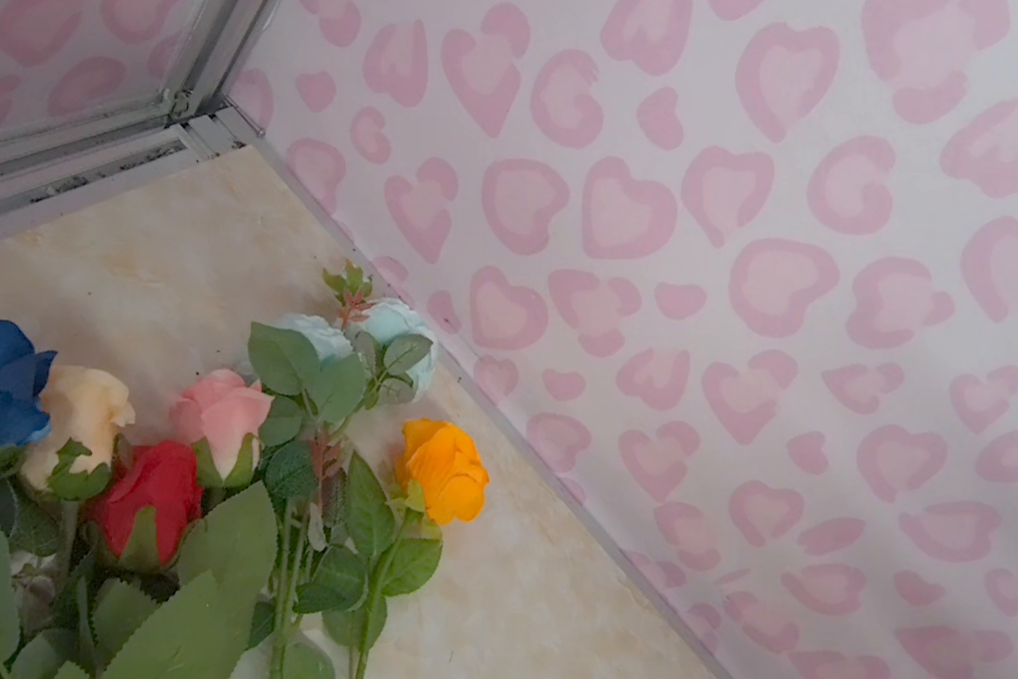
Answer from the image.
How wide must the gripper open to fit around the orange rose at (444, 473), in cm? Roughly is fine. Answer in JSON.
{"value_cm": 6}
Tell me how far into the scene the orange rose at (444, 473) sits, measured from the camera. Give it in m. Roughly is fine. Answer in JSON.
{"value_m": 0.45}
